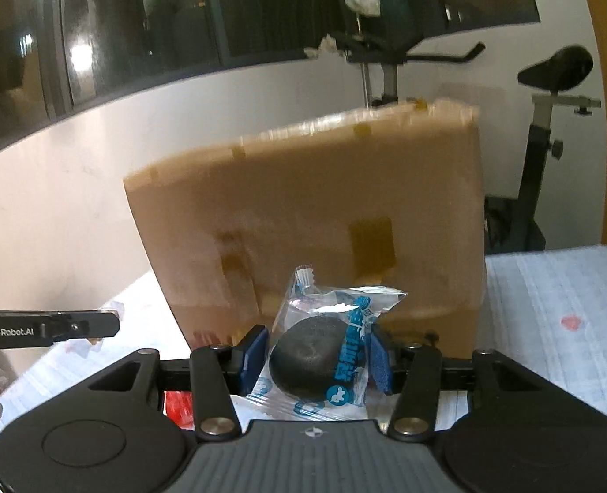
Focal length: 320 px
- Find out if point (81, 291) is farther than 700 mm from the camera
Yes or no?
- Yes.
- For this image, determine the depth of point (237, 222).
- Approximately 238 mm.
- Tell me which of point (254, 344) and point (311, 86) is more distant from the lens.
- Point (311, 86).
- Please determine how far apart point (254, 344) and point (311, 86) are.
- Approximately 1444 mm.
- Can you tell me whether point (370, 45) or point (338, 72) is closer to the camera?
- Point (370, 45).
- How far from the camera would you say point (492, 368) is?
- Approximately 73 mm.
- In the actual world, point (370, 45) is how far from point (237, 222)?
- Approximately 1177 mm.
